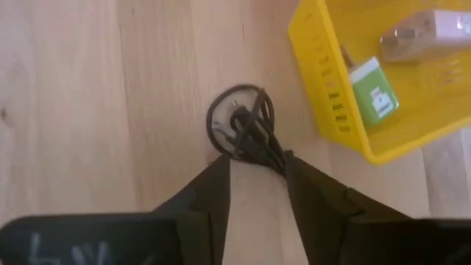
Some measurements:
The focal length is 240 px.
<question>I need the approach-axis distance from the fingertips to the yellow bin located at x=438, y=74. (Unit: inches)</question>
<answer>4.6 inches.</answer>
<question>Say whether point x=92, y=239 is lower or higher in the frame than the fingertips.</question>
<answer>Lower.</answer>
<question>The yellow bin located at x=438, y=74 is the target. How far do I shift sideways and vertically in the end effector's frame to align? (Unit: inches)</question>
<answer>Right by 6.6 inches; up by 1.2 inches.</answer>
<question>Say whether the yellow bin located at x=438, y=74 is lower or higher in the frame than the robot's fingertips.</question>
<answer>Higher.</answer>
